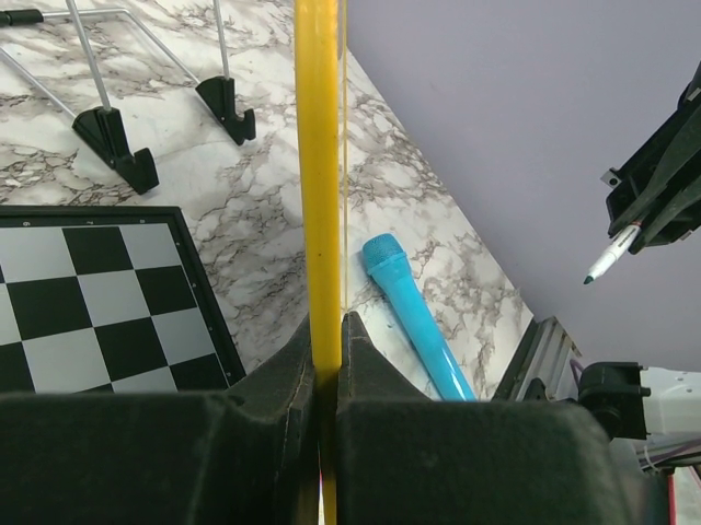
Query: How far is point (579, 150) from me, looking through this camera? [centimetres] Return JSON.
Result: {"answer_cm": 70.3}
Query: Point (532, 289) vs point (238, 442), which is nearer the lens? Return JSON.
Result: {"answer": "point (238, 442)"}
Query: What depth does the camera see point (679, 272) at? [centimetres] Return JSON.
Result: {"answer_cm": 68.1}
Query: What depth would a depth sensor at the camera report for point (377, 51)? [centimetres] Return JSON.
Result: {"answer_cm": 84.1}
Query: How far away does point (550, 312) sit from the point where this was shot? [centimetres] Return JSON.
Result: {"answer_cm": 81.4}
Query: How far is point (81, 202) from me, looking through this camera? [centimetres] Return JSON.
Result: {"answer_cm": 31.2}
